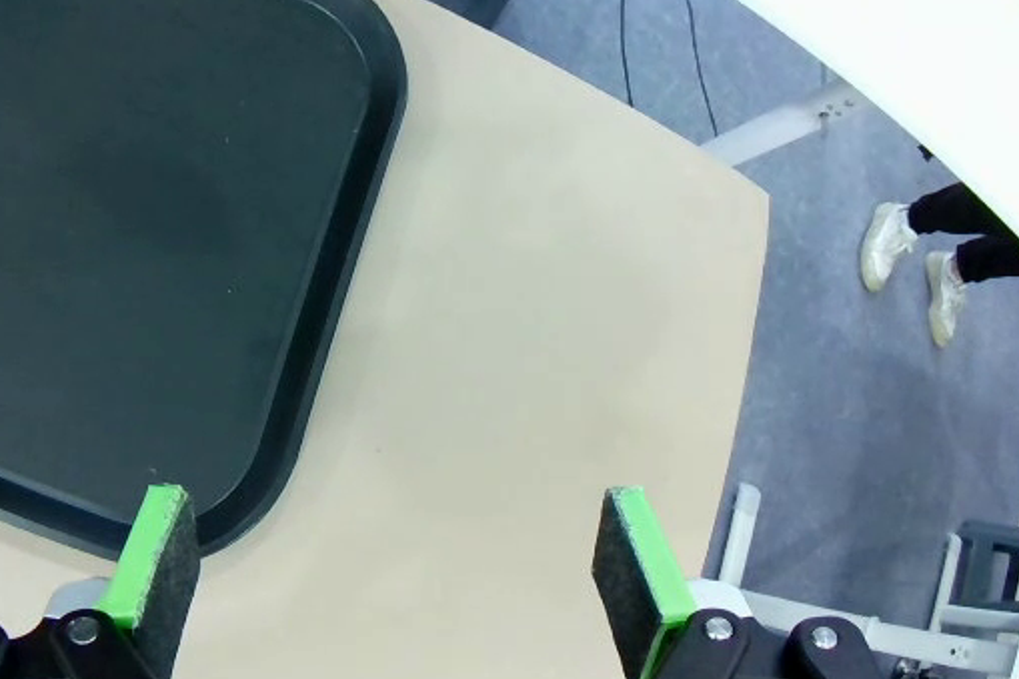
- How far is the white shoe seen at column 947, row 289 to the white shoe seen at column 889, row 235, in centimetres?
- 30.2 centimeters
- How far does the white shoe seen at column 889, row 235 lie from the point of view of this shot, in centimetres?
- 157.6 centimeters
